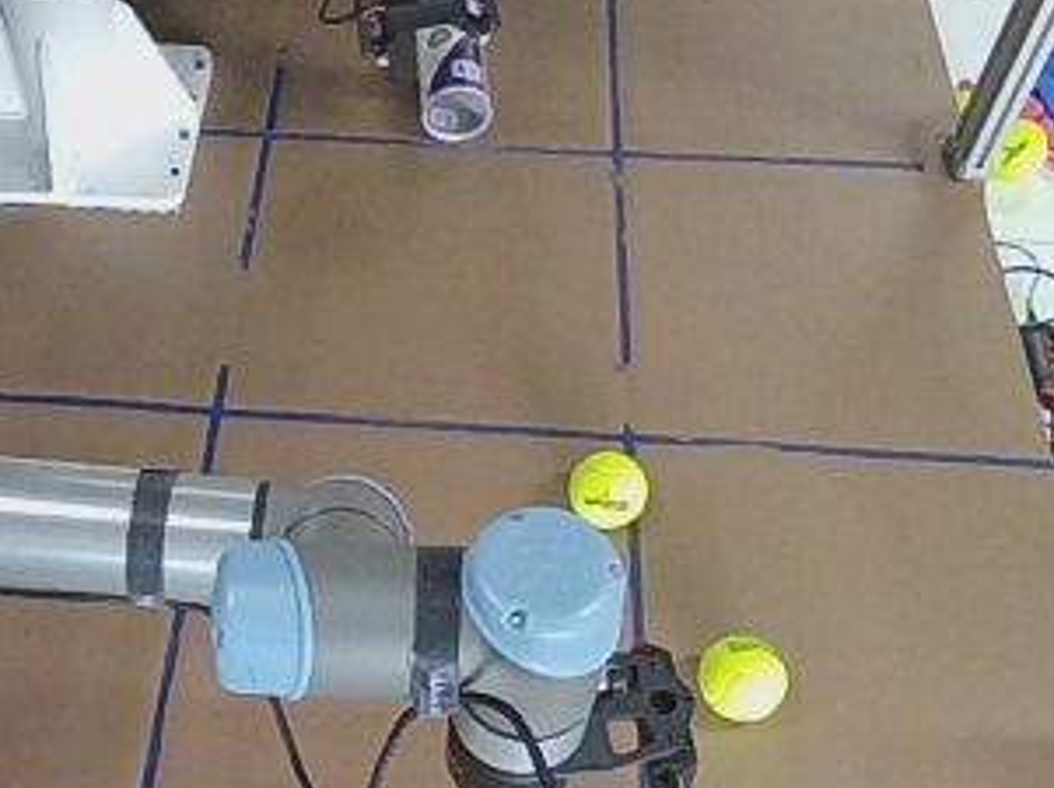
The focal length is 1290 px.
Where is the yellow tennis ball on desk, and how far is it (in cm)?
(1020, 155), 155.3 cm
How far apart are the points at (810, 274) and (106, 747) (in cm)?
85.5
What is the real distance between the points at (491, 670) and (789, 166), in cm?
103.9
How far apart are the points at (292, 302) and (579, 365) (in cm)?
30.1
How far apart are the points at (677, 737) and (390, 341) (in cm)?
67.1
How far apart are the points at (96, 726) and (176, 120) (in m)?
0.72
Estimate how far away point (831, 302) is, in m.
1.34
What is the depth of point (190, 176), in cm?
142.8
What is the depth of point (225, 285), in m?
1.35
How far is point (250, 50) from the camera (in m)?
1.57
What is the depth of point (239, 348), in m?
1.30
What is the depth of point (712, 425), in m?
1.25
